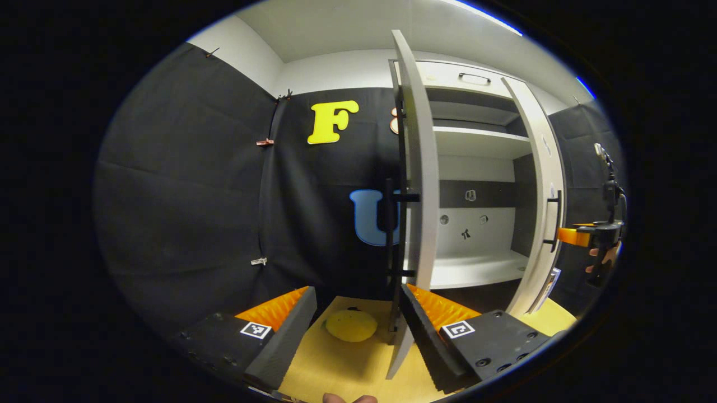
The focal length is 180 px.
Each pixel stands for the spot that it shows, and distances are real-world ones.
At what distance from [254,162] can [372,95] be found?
832mm

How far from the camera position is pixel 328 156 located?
3.091ft

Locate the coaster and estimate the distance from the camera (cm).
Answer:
(350, 326), 54.2 cm

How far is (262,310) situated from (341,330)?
25.02 inches

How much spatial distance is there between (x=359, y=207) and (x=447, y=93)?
0.724 metres

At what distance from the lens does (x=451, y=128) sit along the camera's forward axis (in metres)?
0.395

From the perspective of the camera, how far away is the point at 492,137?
0.380 metres

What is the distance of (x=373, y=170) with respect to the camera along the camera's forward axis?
930mm

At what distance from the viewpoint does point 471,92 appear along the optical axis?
0.360 metres

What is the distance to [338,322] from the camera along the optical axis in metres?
0.562

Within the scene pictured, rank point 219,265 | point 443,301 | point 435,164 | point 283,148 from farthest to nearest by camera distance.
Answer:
point 283,148 → point 219,265 → point 435,164 → point 443,301

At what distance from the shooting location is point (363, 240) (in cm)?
93.6

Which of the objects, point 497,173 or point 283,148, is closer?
point 497,173

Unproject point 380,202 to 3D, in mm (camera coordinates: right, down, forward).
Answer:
(117, -11, 929)

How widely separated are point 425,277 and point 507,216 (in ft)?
2.299

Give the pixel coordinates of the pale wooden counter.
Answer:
[336,364]

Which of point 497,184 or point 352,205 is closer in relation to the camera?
point 497,184

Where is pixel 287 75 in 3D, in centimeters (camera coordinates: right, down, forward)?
(-56.5, -118.1, 99.9)

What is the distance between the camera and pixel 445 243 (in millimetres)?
633

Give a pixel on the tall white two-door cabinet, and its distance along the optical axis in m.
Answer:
(475, 167), 0.589 m
